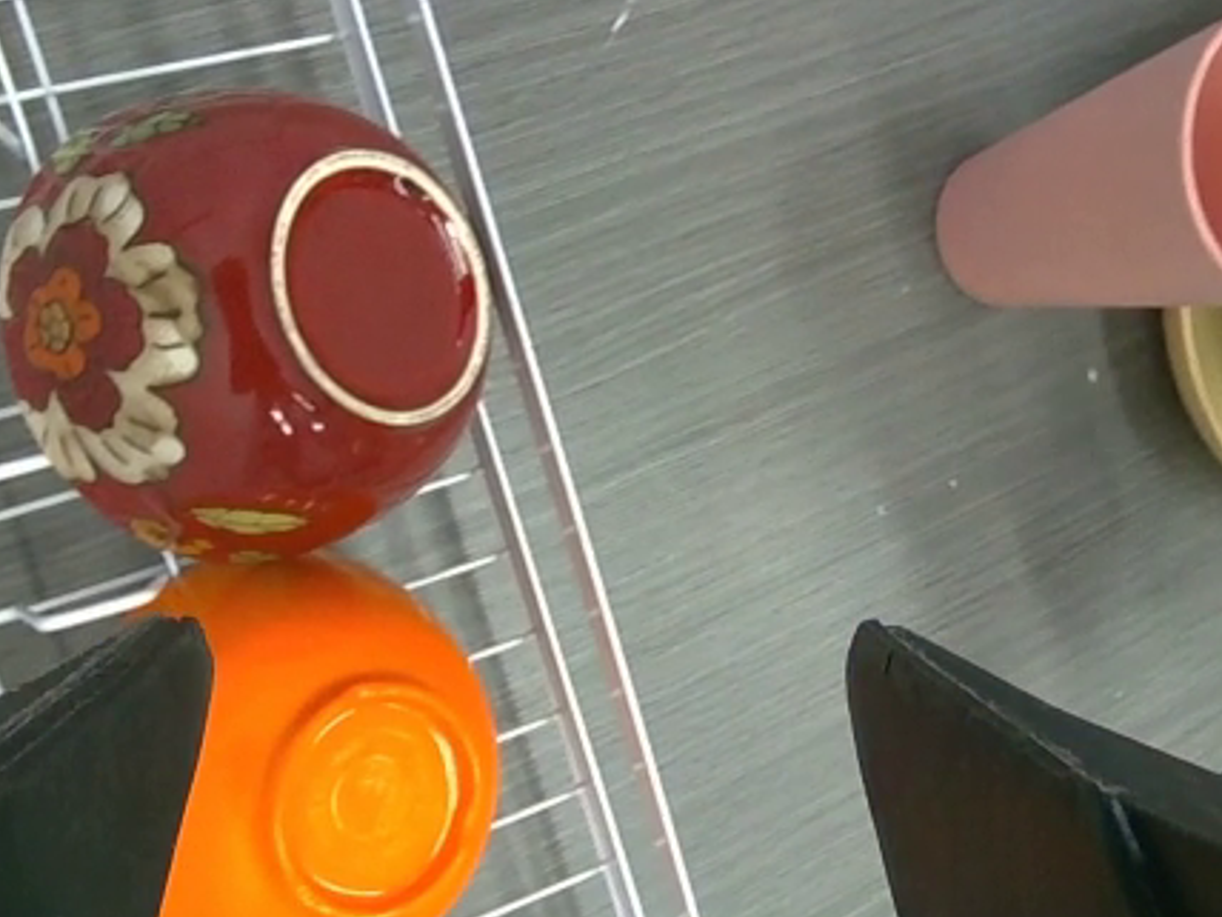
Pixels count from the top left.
A puck slides from the red bowl near (246, 289) horizontally toward the right border of the image. Will it go over the image's central vertical line? Yes.
Which way should I slide the picture under the crop box to centre the orange bowl near (341, 798), right or left? Right.
